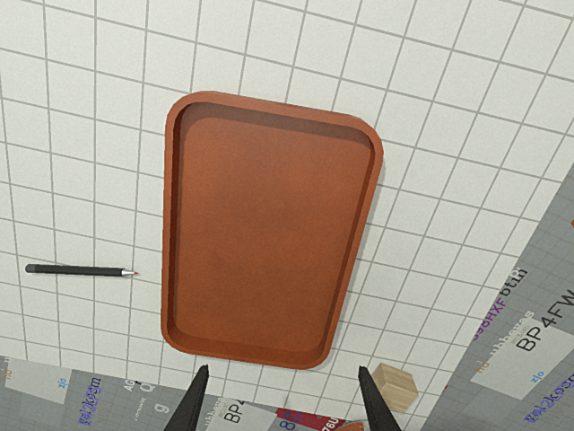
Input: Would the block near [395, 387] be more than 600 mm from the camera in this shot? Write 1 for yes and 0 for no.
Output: 0
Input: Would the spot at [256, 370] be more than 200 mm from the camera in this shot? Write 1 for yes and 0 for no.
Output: 1
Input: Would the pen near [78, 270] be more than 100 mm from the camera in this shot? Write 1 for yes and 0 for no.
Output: 1
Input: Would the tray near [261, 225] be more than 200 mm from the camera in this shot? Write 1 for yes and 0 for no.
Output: 1
